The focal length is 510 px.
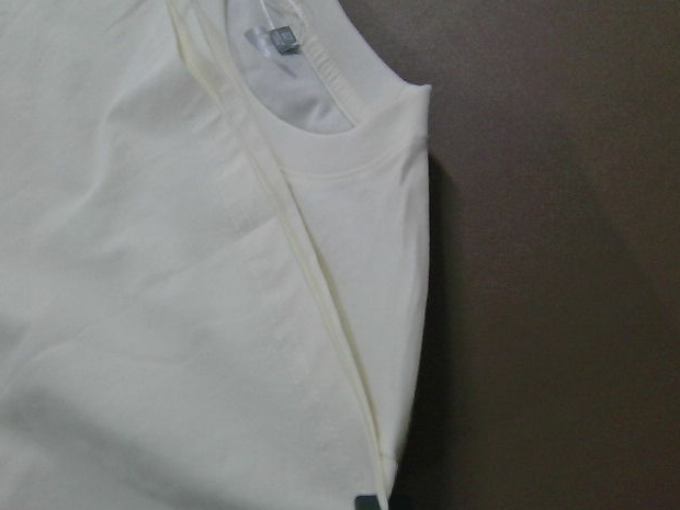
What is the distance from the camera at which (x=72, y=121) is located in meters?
0.288

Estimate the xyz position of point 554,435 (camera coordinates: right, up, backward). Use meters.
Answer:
(0.088, -0.075, -0.209)

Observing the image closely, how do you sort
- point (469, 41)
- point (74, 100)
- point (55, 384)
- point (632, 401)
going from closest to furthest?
1. point (632, 401)
2. point (469, 41)
3. point (55, 384)
4. point (74, 100)

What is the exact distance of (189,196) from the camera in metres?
0.264

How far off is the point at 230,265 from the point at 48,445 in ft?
0.461

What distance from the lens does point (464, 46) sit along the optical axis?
0.237 metres

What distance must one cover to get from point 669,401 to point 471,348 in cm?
7.8

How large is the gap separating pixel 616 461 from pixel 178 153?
0.814 ft

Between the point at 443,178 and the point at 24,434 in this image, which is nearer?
the point at 443,178

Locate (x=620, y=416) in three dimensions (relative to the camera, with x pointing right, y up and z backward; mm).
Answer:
(113, -65, -204)

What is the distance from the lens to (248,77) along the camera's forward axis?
26.1 cm

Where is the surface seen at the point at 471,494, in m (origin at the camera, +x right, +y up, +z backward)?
(0.055, -0.101, -0.215)

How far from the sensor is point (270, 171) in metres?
0.252

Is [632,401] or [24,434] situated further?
[24,434]

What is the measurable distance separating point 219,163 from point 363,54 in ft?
0.296

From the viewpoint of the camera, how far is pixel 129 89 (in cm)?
28.0

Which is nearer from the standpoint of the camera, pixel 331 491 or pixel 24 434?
pixel 331 491

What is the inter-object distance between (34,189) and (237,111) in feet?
0.428

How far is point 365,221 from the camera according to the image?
0.831 feet

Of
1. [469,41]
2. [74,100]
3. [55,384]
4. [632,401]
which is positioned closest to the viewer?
[632,401]

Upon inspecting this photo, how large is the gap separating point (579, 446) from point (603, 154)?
122 millimetres

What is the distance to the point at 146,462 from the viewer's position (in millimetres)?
256

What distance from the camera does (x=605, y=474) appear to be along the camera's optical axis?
0.203 m
